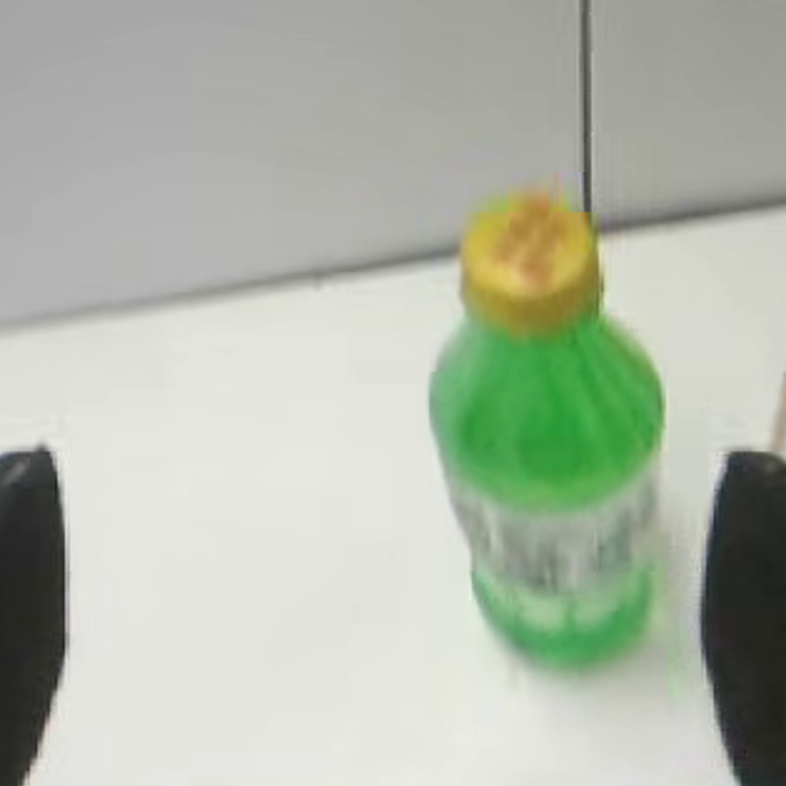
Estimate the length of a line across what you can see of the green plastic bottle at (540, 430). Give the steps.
Actual span ≈ 6.1 cm
Opposite edges: (432, 430), (664, 430)
Span in the image = 664 − 432 = 232 px
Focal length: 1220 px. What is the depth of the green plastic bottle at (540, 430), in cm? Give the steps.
Distance = focal length × actual span ÷ span in the image = 1220 × 6.1 ÷ 232 = 32.1 cm
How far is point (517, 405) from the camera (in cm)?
30.4
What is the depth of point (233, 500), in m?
0.515
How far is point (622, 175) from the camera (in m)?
0.533
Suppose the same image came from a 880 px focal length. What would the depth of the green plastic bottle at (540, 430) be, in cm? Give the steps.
Distance = focal length × actual span ÷ span in the image = 880 × 6.1 ÷ 232 = 23.1 cm
